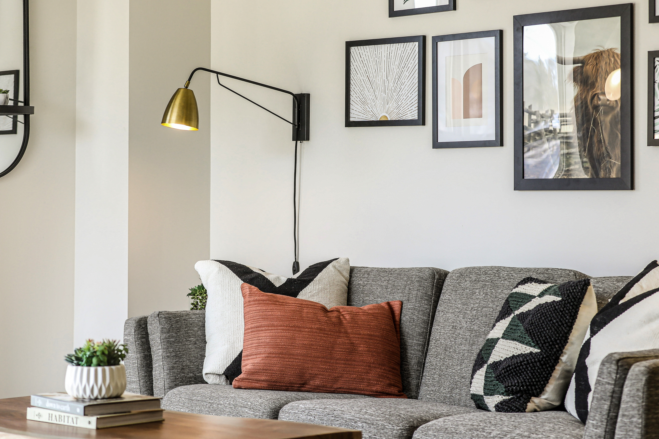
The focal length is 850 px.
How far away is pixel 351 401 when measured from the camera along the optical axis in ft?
8.53

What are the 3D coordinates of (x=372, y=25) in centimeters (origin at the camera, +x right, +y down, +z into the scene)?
(18, -84, 365)

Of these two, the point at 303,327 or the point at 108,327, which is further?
the point at 108,327

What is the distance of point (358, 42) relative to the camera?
365cm

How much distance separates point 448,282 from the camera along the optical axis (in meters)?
3.09

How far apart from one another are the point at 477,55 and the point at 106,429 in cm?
217

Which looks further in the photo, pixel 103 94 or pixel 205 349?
pixel 103 94

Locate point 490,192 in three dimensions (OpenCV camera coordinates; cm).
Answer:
(63, -10, 334)

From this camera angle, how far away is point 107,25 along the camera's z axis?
3818 millimetres

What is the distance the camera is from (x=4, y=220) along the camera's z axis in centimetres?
366

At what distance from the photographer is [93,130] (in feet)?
12.7

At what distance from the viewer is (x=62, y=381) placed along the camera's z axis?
3.84 m

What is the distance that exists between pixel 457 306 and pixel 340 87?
123cm

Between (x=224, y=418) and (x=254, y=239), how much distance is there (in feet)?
6.39

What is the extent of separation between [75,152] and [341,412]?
2090mm

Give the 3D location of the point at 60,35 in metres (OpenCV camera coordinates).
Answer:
(-1.24, -0.85, 3.86)

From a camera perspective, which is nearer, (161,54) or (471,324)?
(471,324)

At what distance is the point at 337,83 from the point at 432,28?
1.61ft

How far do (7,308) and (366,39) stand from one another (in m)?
1.95

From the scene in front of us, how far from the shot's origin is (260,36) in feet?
12.9

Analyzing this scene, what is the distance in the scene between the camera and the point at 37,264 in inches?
148
